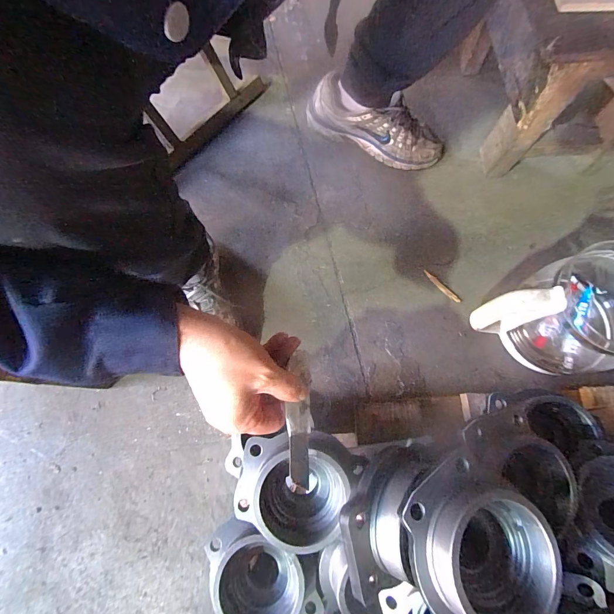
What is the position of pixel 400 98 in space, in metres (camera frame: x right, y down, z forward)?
(0.160, -0.358, 0.588)

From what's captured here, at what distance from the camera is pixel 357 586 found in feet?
0.82

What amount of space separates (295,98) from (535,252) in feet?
1.92

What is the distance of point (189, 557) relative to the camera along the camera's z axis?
19.13 inches

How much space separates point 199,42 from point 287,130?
1.972ft

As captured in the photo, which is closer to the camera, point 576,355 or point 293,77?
point 576,355

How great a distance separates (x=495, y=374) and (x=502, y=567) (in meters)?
0.36

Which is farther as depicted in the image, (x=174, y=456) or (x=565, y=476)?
(x=174, y=456)

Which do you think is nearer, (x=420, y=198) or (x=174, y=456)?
(x=174, y=456)

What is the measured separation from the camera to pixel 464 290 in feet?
1.95

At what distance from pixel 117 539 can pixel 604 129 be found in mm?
1031

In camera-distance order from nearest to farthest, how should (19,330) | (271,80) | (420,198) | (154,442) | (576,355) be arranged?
(19,330)
(576,355)
(154,442)
(420,198)
(271,80)

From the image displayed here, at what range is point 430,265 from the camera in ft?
2.03

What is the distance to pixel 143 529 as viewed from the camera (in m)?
0.50

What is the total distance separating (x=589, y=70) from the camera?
1.459 feet

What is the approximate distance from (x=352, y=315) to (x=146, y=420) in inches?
14.78

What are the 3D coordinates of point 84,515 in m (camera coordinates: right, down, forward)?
(-0.332, 0.312, 0.513)

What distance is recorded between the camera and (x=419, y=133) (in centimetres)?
64.6

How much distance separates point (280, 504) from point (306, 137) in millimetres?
660

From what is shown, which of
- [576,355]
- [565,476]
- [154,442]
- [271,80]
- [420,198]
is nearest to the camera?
[565,476]

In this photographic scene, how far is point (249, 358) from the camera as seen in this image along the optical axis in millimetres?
247

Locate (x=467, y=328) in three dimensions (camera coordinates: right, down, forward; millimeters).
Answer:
(271, 36, 581)

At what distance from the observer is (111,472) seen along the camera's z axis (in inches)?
20.83
